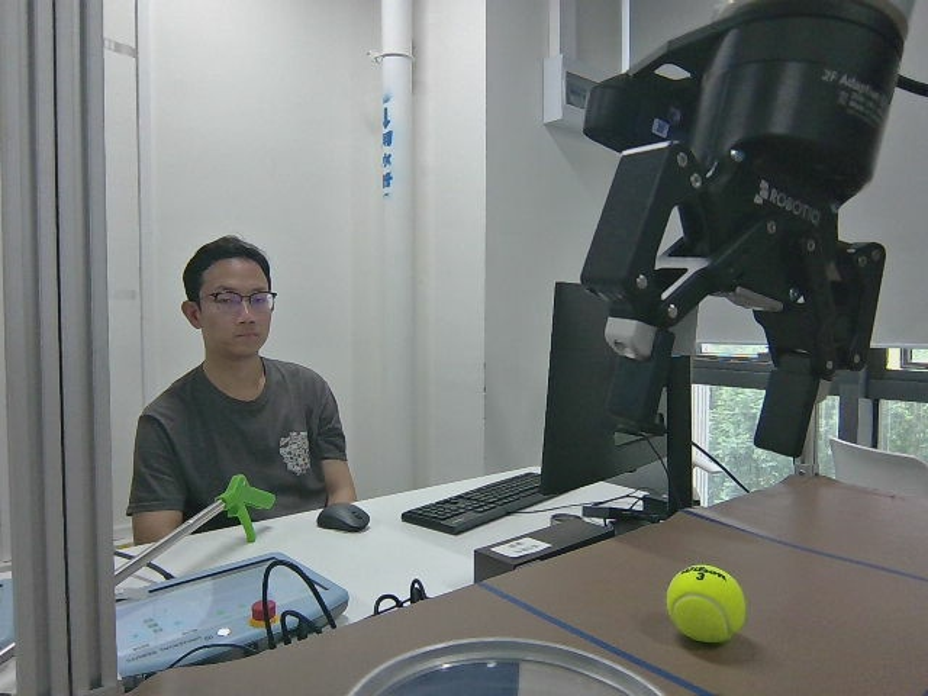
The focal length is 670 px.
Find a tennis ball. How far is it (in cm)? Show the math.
Position in the image: (706, 608)
Endpoints: (667, 603), (744, 603)
Span in pixels = 744 − 667 = 77 px
Physical span ≈ 6.6 cm
Depth = focal length × physical span / span in pixels = 670 × 6.6 / 77 = 57.4 cm
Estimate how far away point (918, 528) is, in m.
0.938
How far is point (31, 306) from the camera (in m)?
0.453
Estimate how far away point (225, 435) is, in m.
1.461
